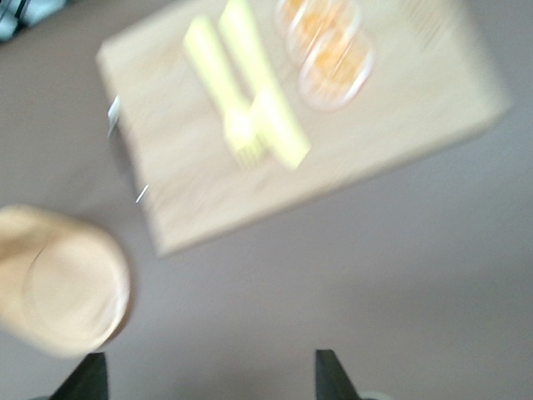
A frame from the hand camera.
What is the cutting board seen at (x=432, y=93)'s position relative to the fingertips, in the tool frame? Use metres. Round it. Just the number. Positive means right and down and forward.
(0.18, -0.16, 0.17)
